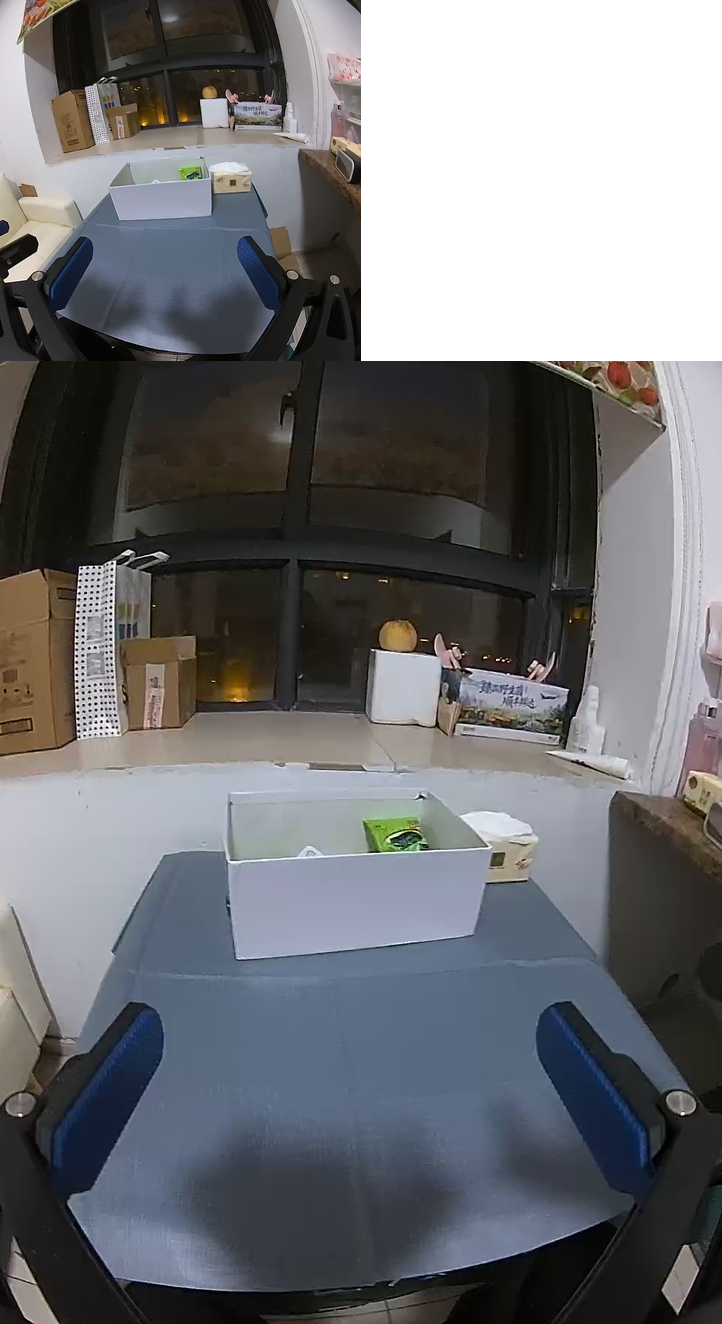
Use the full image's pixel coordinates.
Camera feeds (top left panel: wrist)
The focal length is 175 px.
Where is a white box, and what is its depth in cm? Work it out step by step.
Position in the image: (163, 200)
Endpoints: (109, 193), (211, 184)
Apparent span = sqrt((211 - 109)^2 + (193 - 184)^2) = 102 px
True span: about 28.3 cm
Distance from the camera = focal length * true span / apparent span = 175 * 28.3 / 102 = 48.6 cm
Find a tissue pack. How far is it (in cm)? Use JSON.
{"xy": [232, 181], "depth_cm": 55.3}
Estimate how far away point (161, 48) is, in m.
0.921
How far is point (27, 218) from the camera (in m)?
1.110
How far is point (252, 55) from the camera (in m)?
0.804
